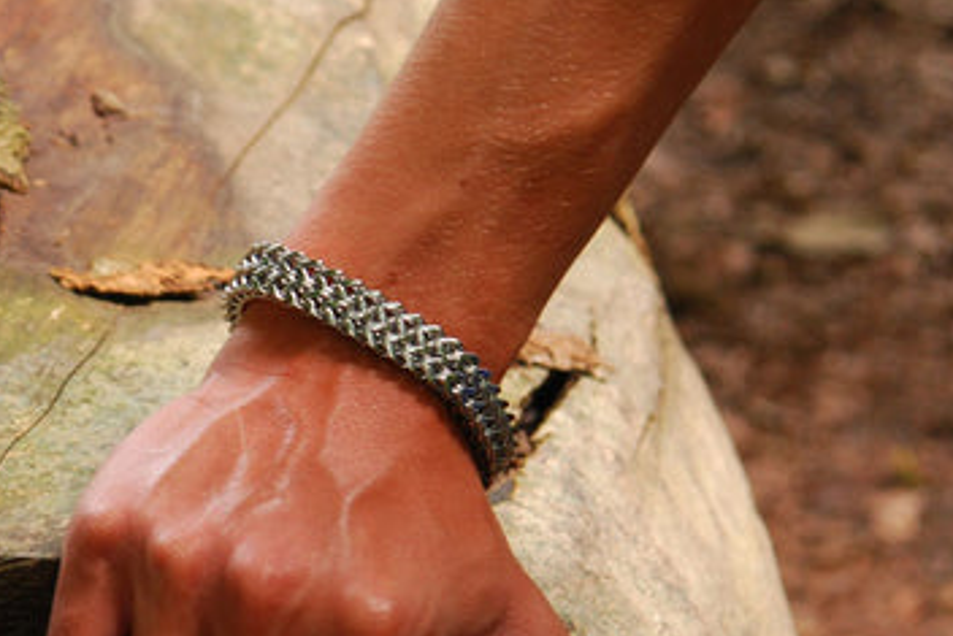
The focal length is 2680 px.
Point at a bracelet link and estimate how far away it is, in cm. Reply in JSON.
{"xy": [385, 342], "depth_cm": 51.8}
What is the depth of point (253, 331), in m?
0.537
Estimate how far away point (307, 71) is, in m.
0.699
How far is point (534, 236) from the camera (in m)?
0.528
